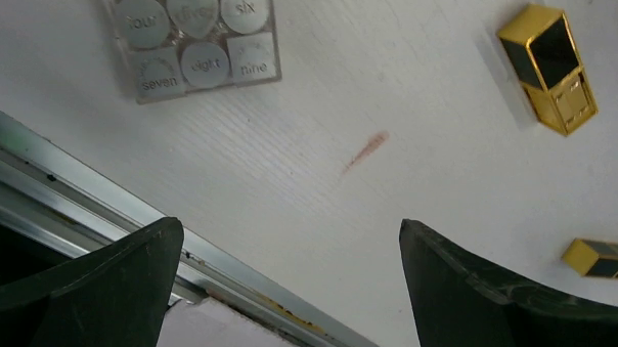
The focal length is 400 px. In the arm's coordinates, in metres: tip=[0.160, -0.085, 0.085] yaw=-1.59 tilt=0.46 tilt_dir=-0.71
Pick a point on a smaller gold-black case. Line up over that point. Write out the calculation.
Smaller gold-black case: pixel (539, 45)
Where the gripper would land: (251, 144)
Offset right in the image ≈ 0.140 m
Offset up in the image ≈ 0.048 m
Image right, in the arm's axes = (cos(yaw), sin(yaw)) = (cos(-1.59), sin(-1.59)) = (-0.019, -1.000)
Image up, in the arm's axes = (-sin(yaw), cos(yaw)) = (1.000, -0.019)
Move = offset right * image right + offset up * image up = 0.140 * (-0.019, -1.000) + 0.048 * (1.000, -0.019) = (0.045, -0.141) m
Goal = tip + move = (0.160, -0.085) + (0.045, -0.141) = (0.205, -0.226) m
Length of the move = sqrt(0.045^2 + (-0.141)^2) = 0.148 m
Lined up before moving (within 0.02 m)? 0.148 >= 0.02, so no
